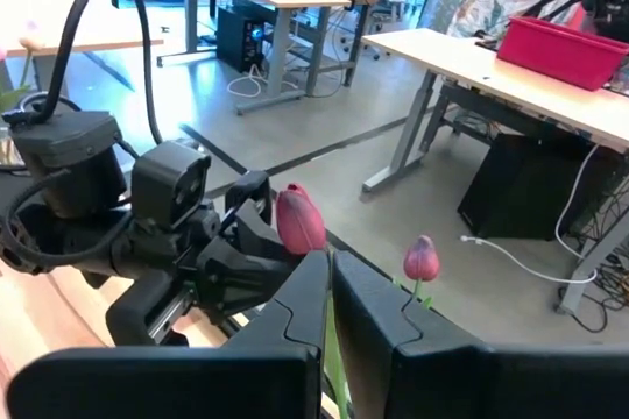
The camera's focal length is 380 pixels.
What length does the maroon tulip at column 421, row 261 have in mm? Roughly is fine.
~44 mm.

How wide is the maroon tulip at column 421, row 261 where the fingers would close on it in mm? Roughly is fine.
~30 mm.

